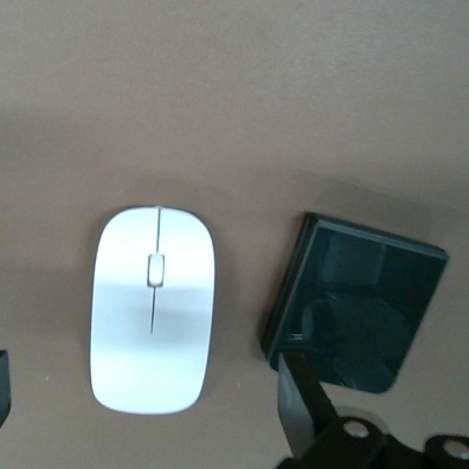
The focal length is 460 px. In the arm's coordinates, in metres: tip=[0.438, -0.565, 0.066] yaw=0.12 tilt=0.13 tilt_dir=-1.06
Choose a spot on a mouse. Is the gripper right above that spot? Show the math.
Mouse: pixel (152, 309)
Spot straight below the gripper: (145, 320)
Error right in the picture ~ 0.004 m
Error up in the picture ~ 0.005 m
Picture right, in the arm's axes = (cos(yaw), sin(yaw)) = (cos(0.12), sin(0.12)) = (0.993, 0.120)
Picture up, in the arm's axes = (-sin(yaw), cos(yaw)) = (-0.120, 0.993)
Move = error right * picture right + error up * picture up = 0.004 * (0.993, 0.120) + 0.005 * (-0.120, 0.993) = (0.003, 0.005) m
Goal = tip + move = (0.438, -0.565) + (0.003, 0.005) = (0.441, -0.560) m
Distance to move = sqrt(0.003**2 + 0.005**2) = 0.006 m
Lined up (within 0.02 m)? 0.006 < 0.02, so yes
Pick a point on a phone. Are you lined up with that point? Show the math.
Phone: pixel (357, 302)
Spot straight below the gripper: (145, 320)
Error right in the picture ~ 0.102 m
Error up in the picture ~ 0.002 m
Picture right, in the arm's axes = (cos(yaw), sin(yaw)) = (cos(0.12), sin(0.12)) = (0.993, 0.120)
Picture up, in the arm's axes = (-sin(yaw), cos(yaw)) = (-0.120, 0.993)
Move = error right * picture right + error up * picture up = 0.102 * (0.993, 0.120) + 0.002 * (-0.120, 0.993) = (0.101, 0.014) m
Goal = tip + move = (0.438, -0.565) + (0.101, 0.014) = (0.539, -0.551) m
Distance to move = sqrt(0.101**2 + 0.014**2) = 0.102 m
Lined up (within 0.02 m)? 0.102 >= 0.02, so no
